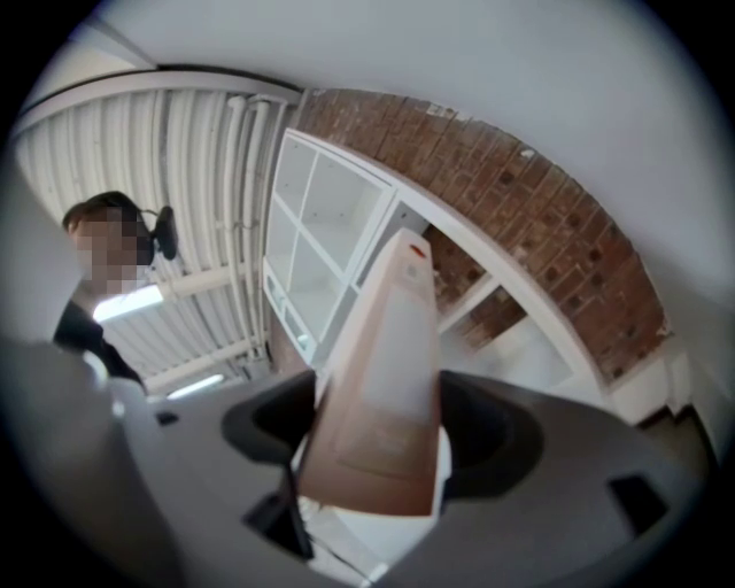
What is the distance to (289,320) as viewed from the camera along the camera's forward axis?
0.94 m

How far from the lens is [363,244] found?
0.42m

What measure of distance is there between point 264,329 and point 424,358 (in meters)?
3.12

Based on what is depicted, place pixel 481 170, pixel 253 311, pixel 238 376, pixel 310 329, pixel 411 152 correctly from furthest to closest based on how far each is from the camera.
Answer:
pixel 238 376
pixel 253 311
pixel 310 329
pixel 411 152
pixel 481 170

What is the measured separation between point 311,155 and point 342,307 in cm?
70.3

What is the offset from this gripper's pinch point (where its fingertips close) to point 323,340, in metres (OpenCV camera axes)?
(-0.208, 0.171, 0.642)

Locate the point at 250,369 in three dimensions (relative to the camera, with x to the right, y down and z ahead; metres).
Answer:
(-2.749, 1.798, 3.308)

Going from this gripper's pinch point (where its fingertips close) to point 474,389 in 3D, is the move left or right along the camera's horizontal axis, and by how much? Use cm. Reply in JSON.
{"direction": "right", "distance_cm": 5.0}

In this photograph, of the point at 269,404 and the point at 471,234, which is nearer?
the point at 269,404

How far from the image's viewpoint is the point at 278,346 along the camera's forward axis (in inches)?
105.12

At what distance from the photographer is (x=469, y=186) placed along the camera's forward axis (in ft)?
1.54

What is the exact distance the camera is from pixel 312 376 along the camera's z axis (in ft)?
0.27

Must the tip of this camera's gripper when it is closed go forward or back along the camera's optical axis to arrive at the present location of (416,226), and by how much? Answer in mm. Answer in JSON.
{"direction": "forward", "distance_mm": 357}

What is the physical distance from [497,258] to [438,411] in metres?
0.26

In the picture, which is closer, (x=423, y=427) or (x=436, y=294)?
(x=423, y=427)

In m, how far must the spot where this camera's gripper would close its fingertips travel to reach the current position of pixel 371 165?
0.41

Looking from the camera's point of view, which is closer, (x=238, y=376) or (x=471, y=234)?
(x=471, y=234)

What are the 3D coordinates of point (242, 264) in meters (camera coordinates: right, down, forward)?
(-1.453, -0.296, 1.695)

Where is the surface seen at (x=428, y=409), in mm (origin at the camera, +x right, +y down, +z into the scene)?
(30, 61, 76)

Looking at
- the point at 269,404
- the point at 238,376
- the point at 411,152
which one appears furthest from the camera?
the point at 238,376

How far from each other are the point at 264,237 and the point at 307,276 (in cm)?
101.9

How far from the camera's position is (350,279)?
48.4 centimetres

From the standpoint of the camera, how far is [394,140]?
0.57 metres

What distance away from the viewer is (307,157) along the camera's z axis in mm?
649

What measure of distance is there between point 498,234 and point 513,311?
25.4cm

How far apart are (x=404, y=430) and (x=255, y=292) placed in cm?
230.3

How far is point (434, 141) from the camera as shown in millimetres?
482
